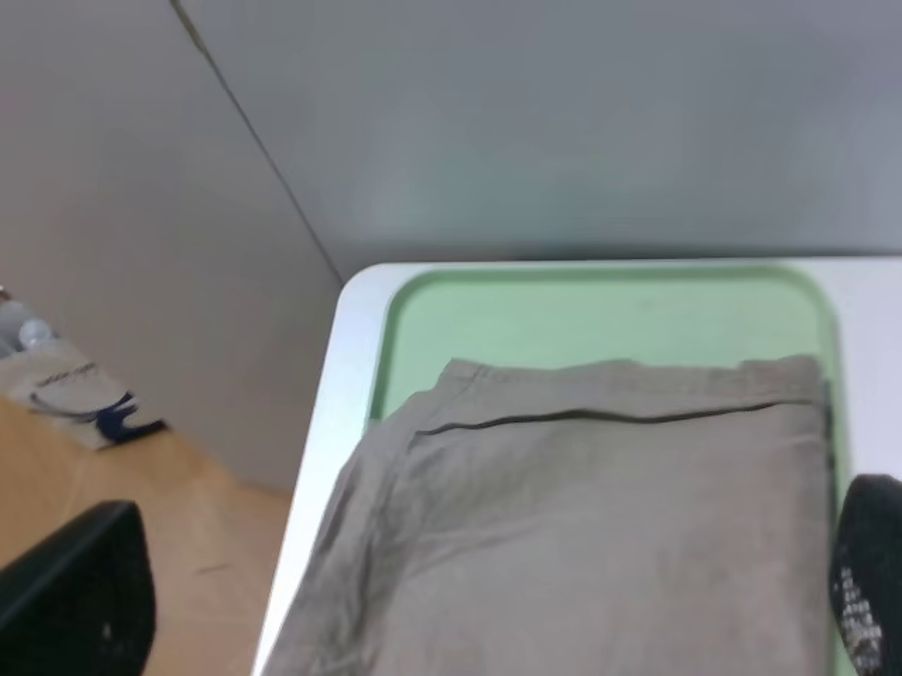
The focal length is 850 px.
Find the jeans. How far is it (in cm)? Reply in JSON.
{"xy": [594, 521], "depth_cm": 44.5}
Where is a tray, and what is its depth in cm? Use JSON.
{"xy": [605, 310], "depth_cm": 51.7}
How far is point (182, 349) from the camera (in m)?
0.84
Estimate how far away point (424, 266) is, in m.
0.55
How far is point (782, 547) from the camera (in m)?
0.42
